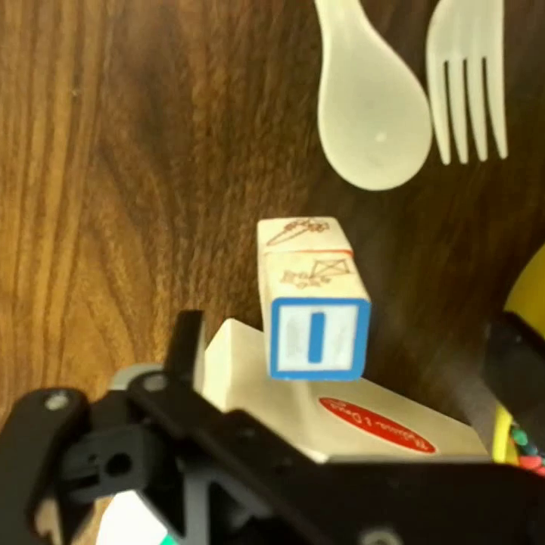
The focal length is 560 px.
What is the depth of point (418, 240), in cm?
21.6
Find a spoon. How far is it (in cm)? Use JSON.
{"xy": [372, 110], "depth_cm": 18.6}
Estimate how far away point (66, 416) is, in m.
0.104
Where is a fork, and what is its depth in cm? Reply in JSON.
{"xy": [465, 32], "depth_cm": 17.9}
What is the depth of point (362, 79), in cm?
18.1
